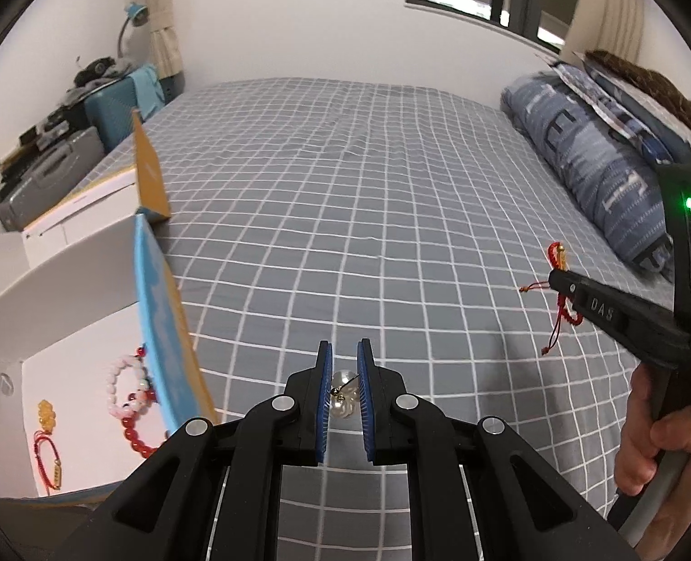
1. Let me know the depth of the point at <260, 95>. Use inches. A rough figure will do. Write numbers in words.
Thirty-two inches.
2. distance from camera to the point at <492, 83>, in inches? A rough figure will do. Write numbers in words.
Thirty-two inches.
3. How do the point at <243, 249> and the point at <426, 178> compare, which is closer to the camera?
The point at <243, 249>.
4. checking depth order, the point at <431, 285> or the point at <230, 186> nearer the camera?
The point at <431, 285>.
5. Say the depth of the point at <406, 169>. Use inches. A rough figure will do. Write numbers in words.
Twenty-two inches.
